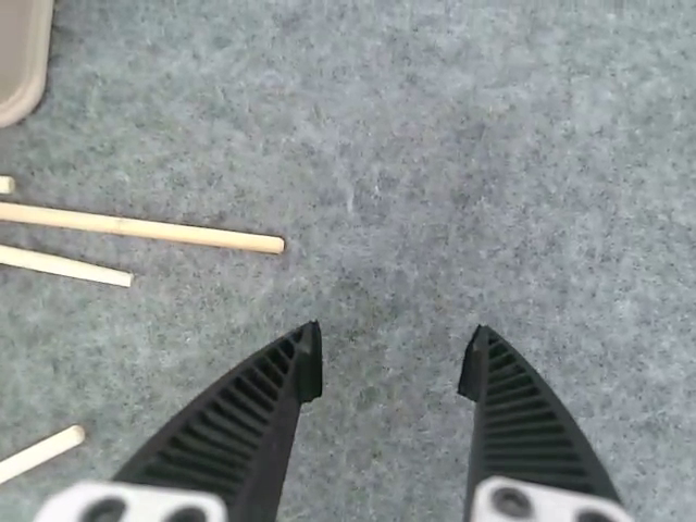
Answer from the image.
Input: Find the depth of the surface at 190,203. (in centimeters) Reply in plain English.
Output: From the look of it, the surface at 190,203 is 16.9 centimeters from the camera.
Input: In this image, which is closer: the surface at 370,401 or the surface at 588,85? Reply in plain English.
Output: Of the two, the surface at 370,401 and the surface at 588,85, the one nearest the camera is the surface at 370,401.
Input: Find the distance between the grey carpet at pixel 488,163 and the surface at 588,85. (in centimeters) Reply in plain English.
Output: From the grey carpet at pixel 488,163 to the surface at 588,85 it is 5.6 centimeters.
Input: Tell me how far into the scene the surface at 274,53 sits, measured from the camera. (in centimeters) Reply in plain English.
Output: The depth of the surface at 274,53 is 18.6 centimeters.
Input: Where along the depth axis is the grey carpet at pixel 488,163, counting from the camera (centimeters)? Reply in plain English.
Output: In this image, the depth of the grey carpet at pixel 488,163 is roughly 18.4 centimeters.
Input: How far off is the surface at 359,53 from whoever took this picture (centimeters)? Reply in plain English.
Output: Along the camera's viewing axis, the surface at 359,53 is 19.0 centimeters out.
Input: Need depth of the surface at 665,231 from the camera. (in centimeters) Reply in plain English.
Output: The surface at 665,231 has a depth from the camera of 18.7 centimeters.
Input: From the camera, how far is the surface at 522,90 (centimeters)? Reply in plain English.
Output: The surface at 522,90 sits 19.3 centimeters from the camera.
